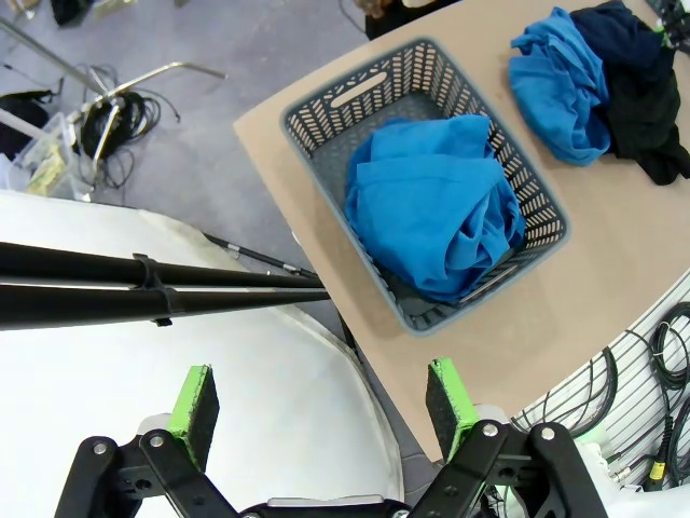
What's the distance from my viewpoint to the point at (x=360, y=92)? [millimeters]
479 millimeters from the camera.
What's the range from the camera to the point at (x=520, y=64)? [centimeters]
48.3 centimeters, roughly.
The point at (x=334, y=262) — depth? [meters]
I'd say 0.541 meters.
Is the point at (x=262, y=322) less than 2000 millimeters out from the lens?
yes
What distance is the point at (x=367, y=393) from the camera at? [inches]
Its depth is about 50.4 inches.
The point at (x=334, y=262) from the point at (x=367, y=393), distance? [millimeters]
About 868 millimeters, straight-line.
